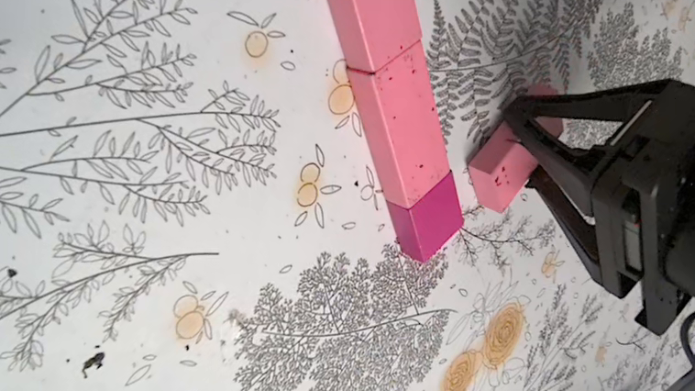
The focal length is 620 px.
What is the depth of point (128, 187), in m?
0.188
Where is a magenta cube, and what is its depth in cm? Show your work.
Pixel: (428, 228)
Edge pixels: (396, 238), (459, 206)
Size in pixels = √((459 - 396)² + (238 - 206)²) = 71 px
Physical size ≈ 3.2 cm
Depth = focal length · physical size / size in pixels = 620 · 3.2 / 71 = 27.9 cm
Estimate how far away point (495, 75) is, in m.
0.302
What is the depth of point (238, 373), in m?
0.238
